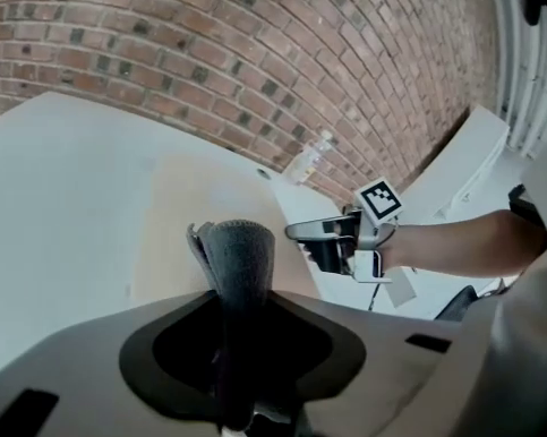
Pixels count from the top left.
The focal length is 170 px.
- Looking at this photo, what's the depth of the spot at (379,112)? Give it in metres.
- About 0.612 m from the camera.
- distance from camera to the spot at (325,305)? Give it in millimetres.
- 79 mm from the camera.
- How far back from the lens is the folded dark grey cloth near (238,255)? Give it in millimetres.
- About 87 mm from the camera.
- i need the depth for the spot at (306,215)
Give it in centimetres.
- Close to 55.8 cm.
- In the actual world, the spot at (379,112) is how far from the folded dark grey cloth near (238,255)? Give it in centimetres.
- About 84.3 cm, straight-line.
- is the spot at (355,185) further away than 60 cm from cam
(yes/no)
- Yes.
